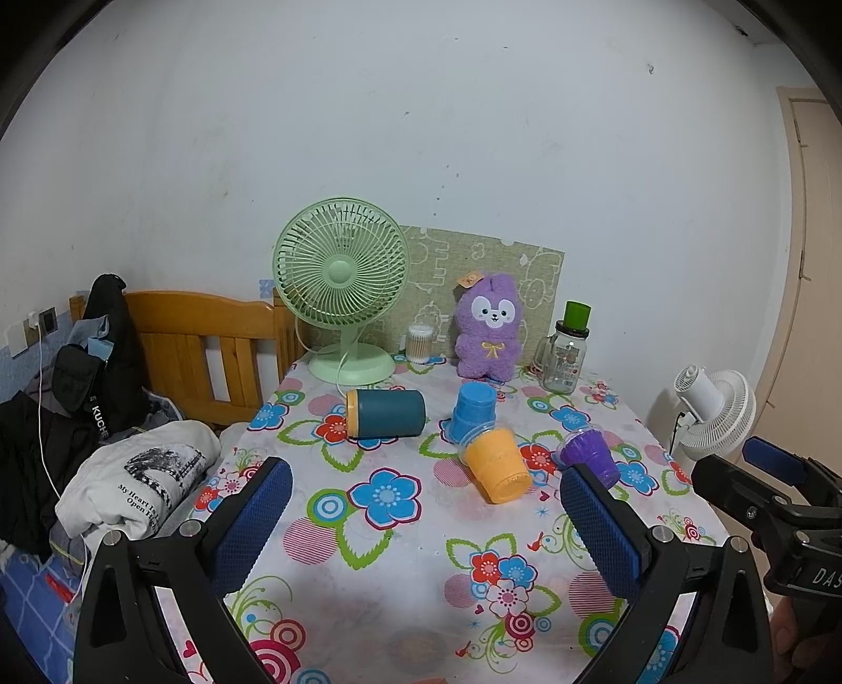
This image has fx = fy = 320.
Input: If I tell someone to run a cable straight from the camera to one object, which needs more cable, the green lid at (576, 315) or the orange cup at (498, 464)?
Output: the green lid
Input: In a photo editor, should I drag the green lid at (576, 315) right or left to bring it horizontally closer to the green desk fan at (342, 290)?
Output: left
Input: If this photo were flipped top-to-bottom, would the blue cup at (472, 412) be to the left or right of the green desk fan at (342, 290)?
Output: right
Input: Putting the green lid at (576, 315) and the cotton swab jar at (420, 343) in a lunchbox without changing their sideways order in the image, on which side does the green lid at (576, 315) end up: right or left?
Output: right
